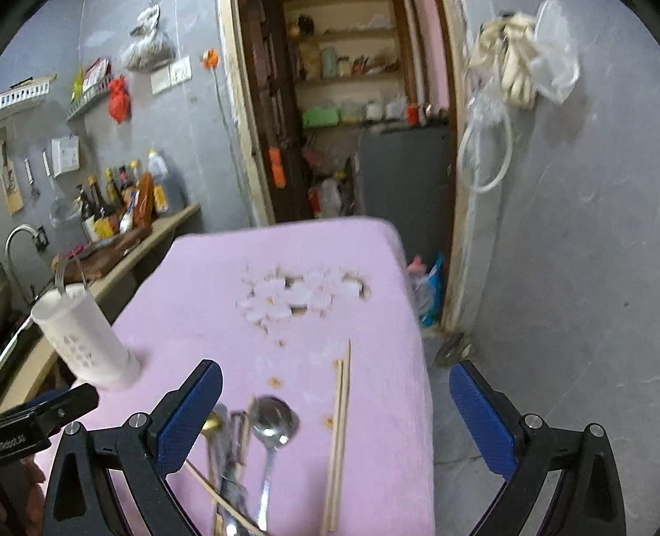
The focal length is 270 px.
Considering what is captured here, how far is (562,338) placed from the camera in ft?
1.481

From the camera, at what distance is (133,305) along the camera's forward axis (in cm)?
40.1

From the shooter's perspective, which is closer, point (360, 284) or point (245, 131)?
point (360, 284)

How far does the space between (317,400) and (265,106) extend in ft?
5.097

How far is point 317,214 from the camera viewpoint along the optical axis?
5.995ft

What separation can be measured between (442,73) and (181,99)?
4.323ft

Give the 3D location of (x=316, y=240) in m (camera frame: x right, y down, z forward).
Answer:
(-0.024, -0.051, 0.497)

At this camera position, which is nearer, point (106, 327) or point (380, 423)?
point (380, 423)

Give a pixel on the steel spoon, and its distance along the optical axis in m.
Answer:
(271, 422), 0.198 m

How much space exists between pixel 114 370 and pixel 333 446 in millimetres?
281

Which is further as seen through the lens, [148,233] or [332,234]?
[148,233]

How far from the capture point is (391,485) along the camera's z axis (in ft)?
0.495

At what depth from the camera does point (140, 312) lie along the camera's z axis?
38.2cm

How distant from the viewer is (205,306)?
378 mm

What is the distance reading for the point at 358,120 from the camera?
70.53 inches

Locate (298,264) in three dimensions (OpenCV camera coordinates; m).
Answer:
(-0.051, -0.006, 0.443)

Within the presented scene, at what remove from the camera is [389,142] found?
1.072 m

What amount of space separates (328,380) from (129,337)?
0.326 m
